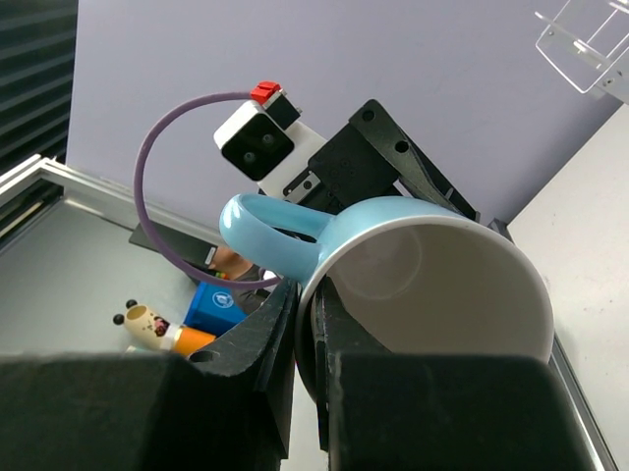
Input: How far away from the viewer does the spot at [478, 276] sit in mm? Format: JSON
Output: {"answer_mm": 155}
Input: Next, the distance between the spot at [478, 276] and the spot at [16, 123]. Use mm. Format: JSON
Output: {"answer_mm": 2991}
Input: What's the distance from my viewpoint to the spot at [39, 309] in mm? Format: JSON
Output: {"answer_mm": 2690}
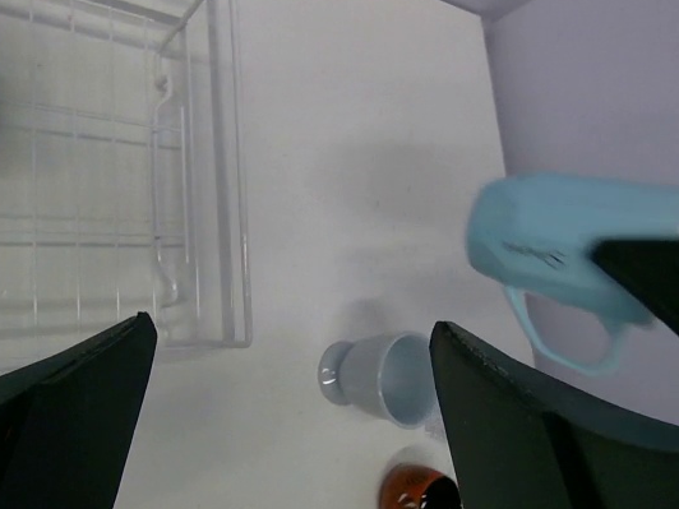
Input: How far away from the viewer does the spot at [374, 188] sit in mm? Format: JSON
Output: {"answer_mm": 588}
Input: Next, the distance between the spot at [332, 240] and the spot at [383, 100]. Use mm. Format: JSON
Output: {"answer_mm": 202}
Input: What's the distance from my viewpoint to the spot at [199, 174] in mm? Format: JSON
Output: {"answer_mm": 445}
